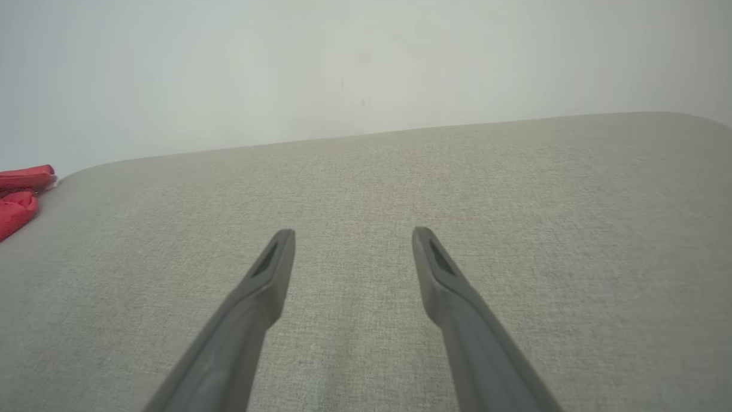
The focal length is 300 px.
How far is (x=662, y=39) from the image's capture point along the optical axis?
17.26 inches

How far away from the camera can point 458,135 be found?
36.8cm

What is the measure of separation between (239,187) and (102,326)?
0.573ft

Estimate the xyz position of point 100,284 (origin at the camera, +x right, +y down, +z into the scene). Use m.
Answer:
(-0.225, 0.066, 0.237)

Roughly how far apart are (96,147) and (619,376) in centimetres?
98.6

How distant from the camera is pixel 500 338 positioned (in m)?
0.06

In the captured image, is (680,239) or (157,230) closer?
(680,239)

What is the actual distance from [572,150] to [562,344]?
220 mm

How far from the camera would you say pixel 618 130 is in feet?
1.06

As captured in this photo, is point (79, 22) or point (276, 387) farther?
point (79, 22)

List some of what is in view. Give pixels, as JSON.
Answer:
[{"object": "garment", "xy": [8, 198]}]

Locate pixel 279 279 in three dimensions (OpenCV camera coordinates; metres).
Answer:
(-0.027, 0.023, 0.090)

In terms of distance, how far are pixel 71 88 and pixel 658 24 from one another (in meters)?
1.09

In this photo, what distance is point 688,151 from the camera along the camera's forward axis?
0.27 meters

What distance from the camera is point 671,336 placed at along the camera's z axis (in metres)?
0.14

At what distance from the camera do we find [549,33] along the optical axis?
0.46 m

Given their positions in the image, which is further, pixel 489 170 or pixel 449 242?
pixel 489 170

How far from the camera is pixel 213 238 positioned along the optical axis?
25.9 cm
